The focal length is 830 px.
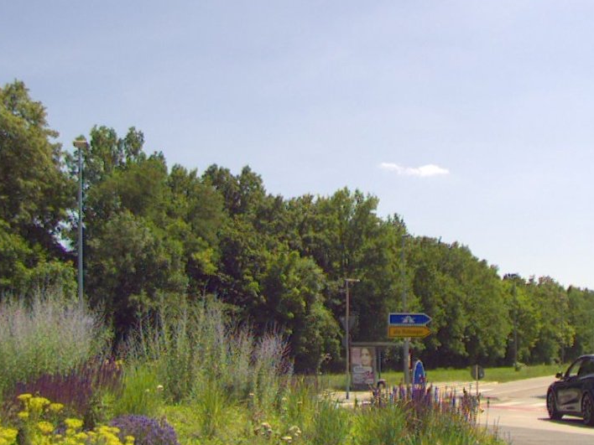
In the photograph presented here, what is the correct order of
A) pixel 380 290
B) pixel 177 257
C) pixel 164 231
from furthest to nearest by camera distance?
pixel 380 290
pixel 164 231
pixel 177 257

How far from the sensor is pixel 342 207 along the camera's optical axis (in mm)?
69683

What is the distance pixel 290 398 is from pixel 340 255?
6198cm

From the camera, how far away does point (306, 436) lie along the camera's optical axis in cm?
835

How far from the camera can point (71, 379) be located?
8.10 meters

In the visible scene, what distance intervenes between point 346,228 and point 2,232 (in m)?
31.1

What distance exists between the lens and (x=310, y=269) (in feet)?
191

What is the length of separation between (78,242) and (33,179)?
16.0 ft

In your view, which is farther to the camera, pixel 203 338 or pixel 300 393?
pixel 203 338

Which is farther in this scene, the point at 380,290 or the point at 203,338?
the point at 380,290

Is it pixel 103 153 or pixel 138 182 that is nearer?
pixel 138 182

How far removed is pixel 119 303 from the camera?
52.4m

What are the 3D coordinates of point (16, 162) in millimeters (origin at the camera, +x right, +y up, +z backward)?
(-17090, 3506, -50221)

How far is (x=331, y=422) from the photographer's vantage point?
8779 mm

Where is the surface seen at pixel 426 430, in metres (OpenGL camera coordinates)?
(1.38, -2.13, -8.68)

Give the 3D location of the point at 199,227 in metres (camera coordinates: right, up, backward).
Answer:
(-6.66, -0.38, -55.87)

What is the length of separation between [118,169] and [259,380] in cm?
4264

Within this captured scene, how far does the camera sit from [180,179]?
61.4 meters

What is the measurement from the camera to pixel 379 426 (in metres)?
8.52

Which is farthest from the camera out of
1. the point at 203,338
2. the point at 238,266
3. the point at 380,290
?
the point at 380,290

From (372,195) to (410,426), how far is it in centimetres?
6644

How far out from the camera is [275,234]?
209ft

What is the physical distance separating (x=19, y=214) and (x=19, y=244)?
3.14m
